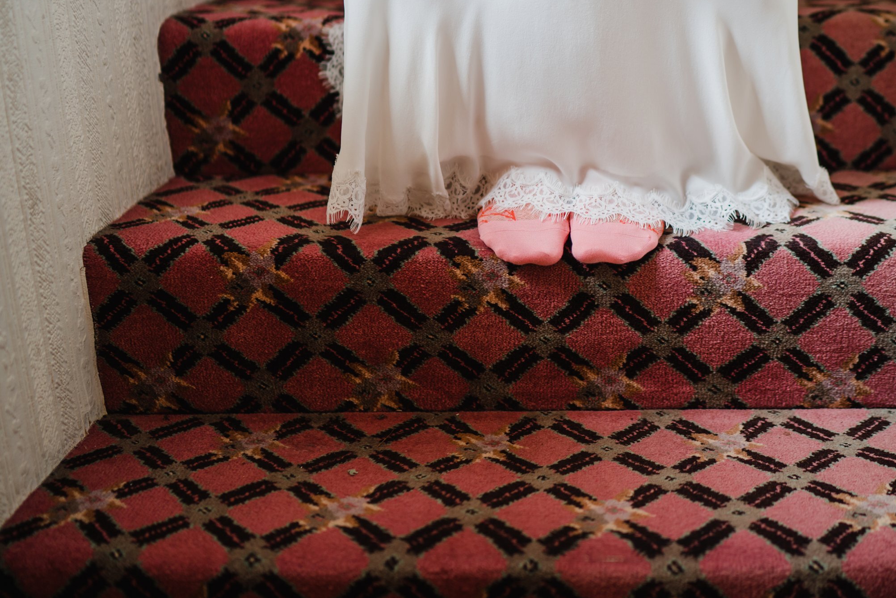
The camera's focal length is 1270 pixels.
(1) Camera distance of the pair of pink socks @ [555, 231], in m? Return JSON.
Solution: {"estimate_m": 1.26}
